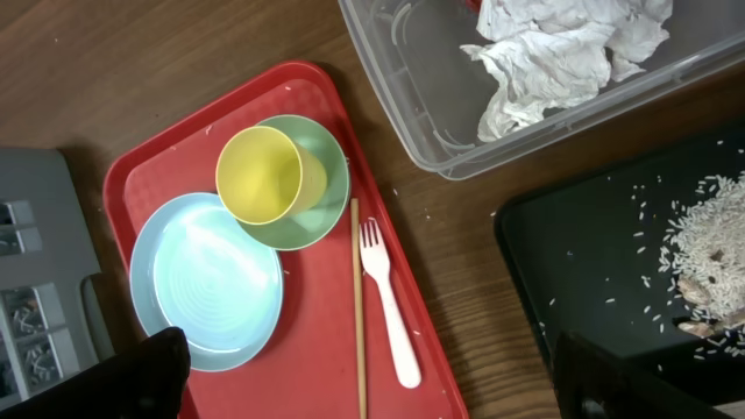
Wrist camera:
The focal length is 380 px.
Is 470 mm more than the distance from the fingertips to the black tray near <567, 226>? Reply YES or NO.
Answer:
YES
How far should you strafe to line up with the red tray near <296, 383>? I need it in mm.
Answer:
75 mm to the left
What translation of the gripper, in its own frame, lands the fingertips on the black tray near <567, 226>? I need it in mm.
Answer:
168 mm to the right, 76 mm down, 215 mm forward
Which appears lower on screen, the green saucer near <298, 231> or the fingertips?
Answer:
the fingertips
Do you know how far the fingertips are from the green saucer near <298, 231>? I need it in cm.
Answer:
~25.4 cm
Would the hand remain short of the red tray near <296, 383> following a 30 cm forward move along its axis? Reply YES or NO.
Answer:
NO
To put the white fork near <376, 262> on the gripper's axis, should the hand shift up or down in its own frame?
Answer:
down
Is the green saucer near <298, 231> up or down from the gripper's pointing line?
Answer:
down
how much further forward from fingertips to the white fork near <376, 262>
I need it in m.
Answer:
~0.228 m
